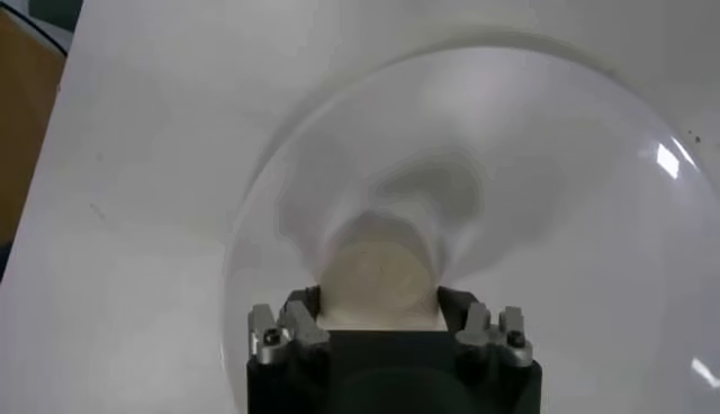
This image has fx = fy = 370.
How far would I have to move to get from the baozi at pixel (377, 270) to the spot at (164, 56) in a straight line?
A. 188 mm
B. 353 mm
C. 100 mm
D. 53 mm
A

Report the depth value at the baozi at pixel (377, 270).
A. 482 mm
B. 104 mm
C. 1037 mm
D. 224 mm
D

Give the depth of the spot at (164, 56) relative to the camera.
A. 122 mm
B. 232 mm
B

